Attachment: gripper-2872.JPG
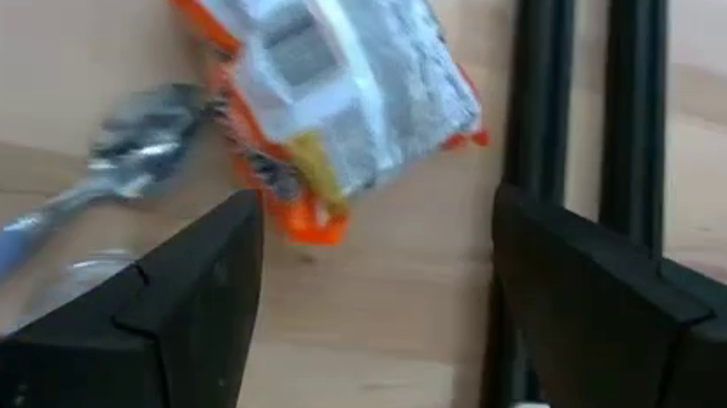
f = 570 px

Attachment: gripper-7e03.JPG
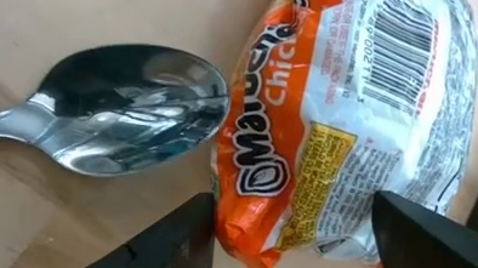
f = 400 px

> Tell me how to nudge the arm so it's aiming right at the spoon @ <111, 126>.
left: 4.8 centimeters, up: 2.7 centimeters
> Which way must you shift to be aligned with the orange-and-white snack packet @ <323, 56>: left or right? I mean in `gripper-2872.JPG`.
left
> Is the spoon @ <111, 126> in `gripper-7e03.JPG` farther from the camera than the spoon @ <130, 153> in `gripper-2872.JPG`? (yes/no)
no
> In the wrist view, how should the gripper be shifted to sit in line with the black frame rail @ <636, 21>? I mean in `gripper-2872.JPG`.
right: 13.4 centimeters, up: 0.5 centimeters
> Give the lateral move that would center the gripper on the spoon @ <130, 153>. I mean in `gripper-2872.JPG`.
left: 8.9 centimeters
